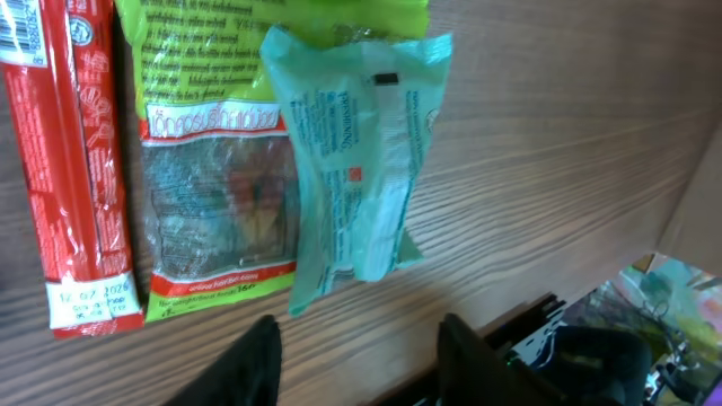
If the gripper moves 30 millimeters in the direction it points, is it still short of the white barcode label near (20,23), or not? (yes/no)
Yes
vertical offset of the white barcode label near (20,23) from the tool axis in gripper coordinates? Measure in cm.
It's 7.3 centimeters up in the gripper's frame.
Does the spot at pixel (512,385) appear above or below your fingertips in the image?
The spot at pixel (512,385) appears below the fingertips in the image.
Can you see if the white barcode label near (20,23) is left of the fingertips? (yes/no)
Yes
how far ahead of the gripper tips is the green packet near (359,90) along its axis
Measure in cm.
Around 7.0 centimeters to go.
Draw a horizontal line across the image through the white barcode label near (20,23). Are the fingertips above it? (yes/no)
No.
